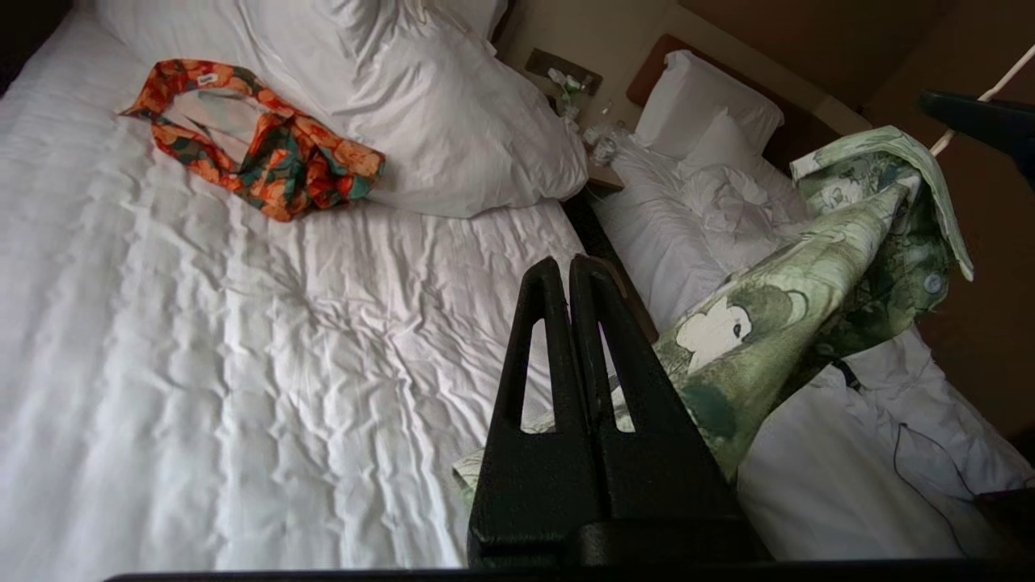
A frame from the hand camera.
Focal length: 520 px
the cloth at 249,142 width across (centimeters): 20
length estimate for the cloth at 249,142 (centimeters): 42
camera depth of the pillow at 695,90 (centimeters): 222
